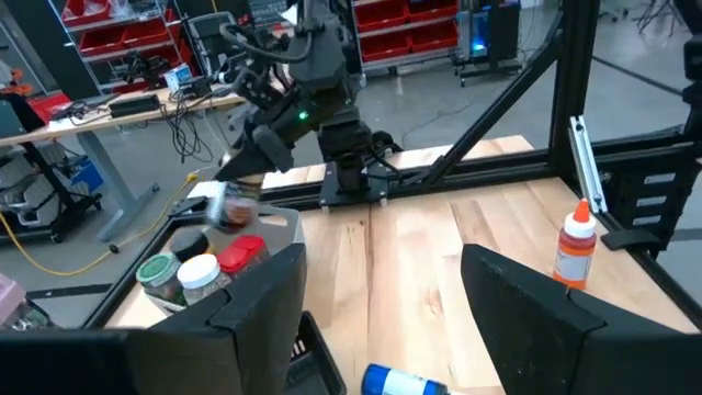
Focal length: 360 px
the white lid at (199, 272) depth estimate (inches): 15
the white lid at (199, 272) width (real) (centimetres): 4
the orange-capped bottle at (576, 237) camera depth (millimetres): 371
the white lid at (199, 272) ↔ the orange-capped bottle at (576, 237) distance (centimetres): 41
